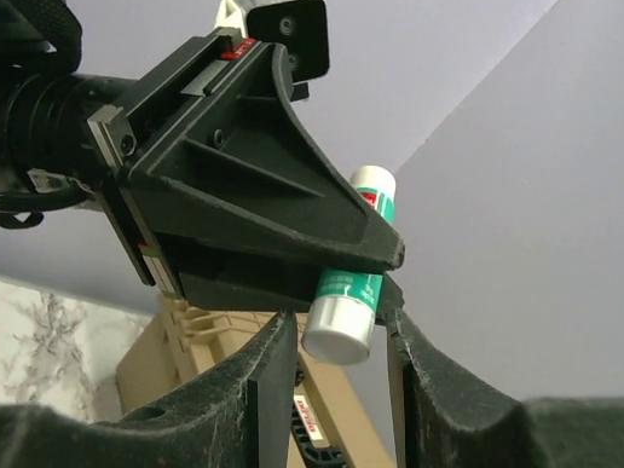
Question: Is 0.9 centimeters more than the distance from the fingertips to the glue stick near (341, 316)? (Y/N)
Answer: N

